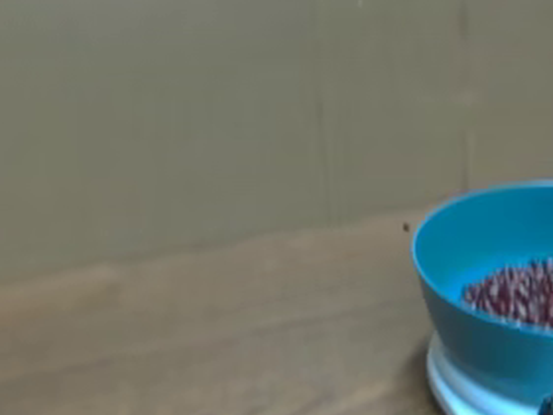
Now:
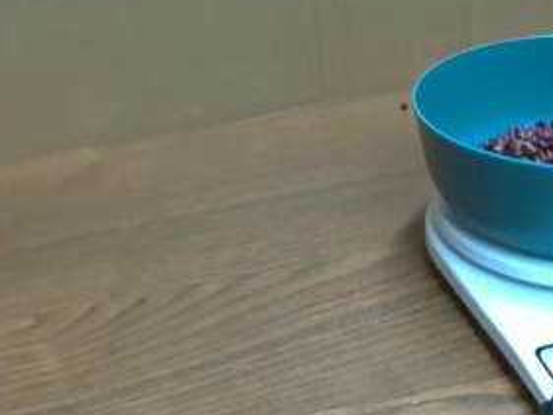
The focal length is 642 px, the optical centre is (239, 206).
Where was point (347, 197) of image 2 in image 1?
[353, 326]
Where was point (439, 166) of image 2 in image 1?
[436, 313]
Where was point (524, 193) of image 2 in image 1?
[518, 350]
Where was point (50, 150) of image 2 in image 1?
[69, 267]
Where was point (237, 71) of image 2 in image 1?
[248, 195]
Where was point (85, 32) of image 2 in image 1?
[107, 159]
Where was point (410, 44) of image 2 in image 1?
[410, 169]
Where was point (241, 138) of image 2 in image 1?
[251, 260]
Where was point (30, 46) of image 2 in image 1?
[55, 172]
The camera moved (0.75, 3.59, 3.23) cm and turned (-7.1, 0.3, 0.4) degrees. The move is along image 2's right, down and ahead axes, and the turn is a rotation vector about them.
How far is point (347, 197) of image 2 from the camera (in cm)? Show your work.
Match in image 1: (353, 326)
Lens distortion: small
Without the rotation = (353, 326) rotated by (7.1, -0.3, -0.4) degrees = (348, 244)
Parallax in y = 244 - 197 = 47 px
Pixels from centre = 244 - 206 = 38 px
Depth = (focal length * move down - pixels from centre * move ahead) / parallax = (642 * 3.59 - 38 * 3.23) / 47 = (2304.78 - 122.74) / 47 = 2182.04 / 47 = 46.4 cm
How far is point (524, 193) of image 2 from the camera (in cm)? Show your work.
Match in image 1: (518, 350)
Lens distortion: small
Without the rotation = (518, 350) rotated by (7.1, -0.3, -0.4) degrees = (509, 266)
Parallax in y = 266 - 193 = 73 px
Pixels from centre = 266 - 206 = 60 px
Depth = (focal length * move down - pixels from centre * move ahead) / parallax = (642 * 3.59 - 60 * 3.23) / 73 = (2304.78 - 193.8) / 73 = 2110.98 / 73 = 28.9 cm
